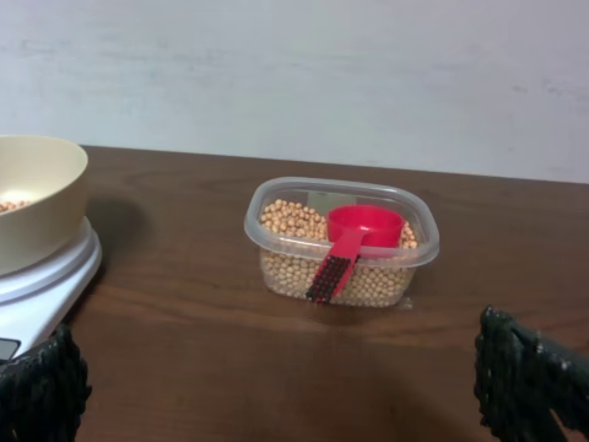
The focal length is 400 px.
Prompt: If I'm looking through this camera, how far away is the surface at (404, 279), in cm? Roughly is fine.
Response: 33

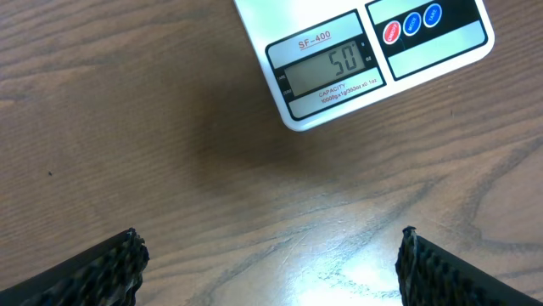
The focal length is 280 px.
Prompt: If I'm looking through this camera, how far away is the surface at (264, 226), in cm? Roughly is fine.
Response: 20

